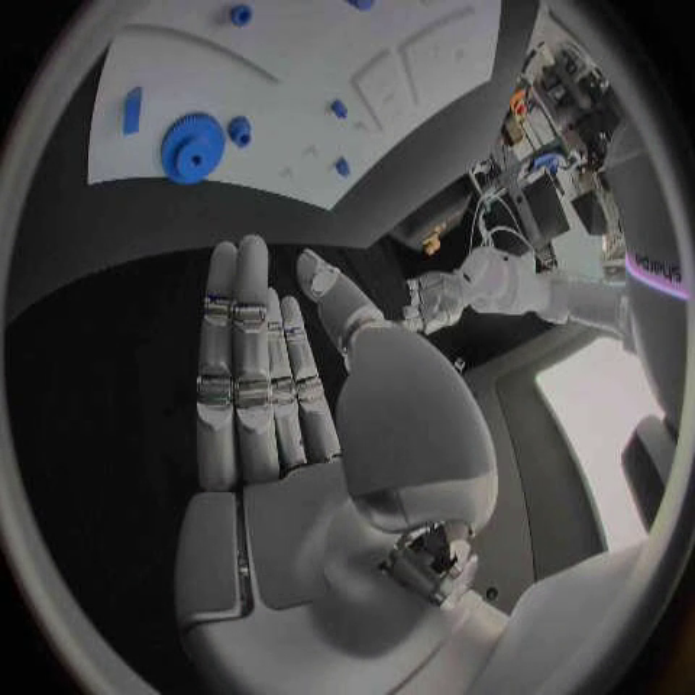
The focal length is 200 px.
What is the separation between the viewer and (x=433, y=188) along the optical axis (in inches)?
20.78

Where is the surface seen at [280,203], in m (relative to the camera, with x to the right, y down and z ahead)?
(-0.096, -0.180, 0.267)

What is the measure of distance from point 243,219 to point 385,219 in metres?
0.488

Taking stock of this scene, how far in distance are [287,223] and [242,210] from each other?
0.110 metres

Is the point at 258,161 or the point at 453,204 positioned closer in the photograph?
the point at 258,161

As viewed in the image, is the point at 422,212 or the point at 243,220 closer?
the point at 243,220

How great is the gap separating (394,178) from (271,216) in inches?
11.40

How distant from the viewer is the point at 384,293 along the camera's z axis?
1.767m

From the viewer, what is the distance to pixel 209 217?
199 millimetres

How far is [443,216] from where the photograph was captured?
1.189 meters

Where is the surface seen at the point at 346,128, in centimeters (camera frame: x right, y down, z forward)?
(0.7, -22.5, 19.2)

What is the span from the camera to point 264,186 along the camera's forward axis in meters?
0.212

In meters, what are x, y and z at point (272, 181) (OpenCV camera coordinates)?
(-0.090, -0.174, 0.214)

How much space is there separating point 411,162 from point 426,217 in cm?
102.8

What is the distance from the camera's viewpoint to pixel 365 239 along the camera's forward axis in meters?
0.662

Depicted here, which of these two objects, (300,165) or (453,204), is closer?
(300,165)

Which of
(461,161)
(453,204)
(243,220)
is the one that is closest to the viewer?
(243,220)

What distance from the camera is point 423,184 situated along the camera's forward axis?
0.470 meters

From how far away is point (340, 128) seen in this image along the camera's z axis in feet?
0.619

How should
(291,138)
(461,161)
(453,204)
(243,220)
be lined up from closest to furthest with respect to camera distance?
1. (291,138)
2. (243,220)
3. (461,161)
4. (453,204)

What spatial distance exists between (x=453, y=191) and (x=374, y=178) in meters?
1.143

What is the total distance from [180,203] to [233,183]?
6.5cm

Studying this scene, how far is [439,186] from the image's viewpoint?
521 millimetres
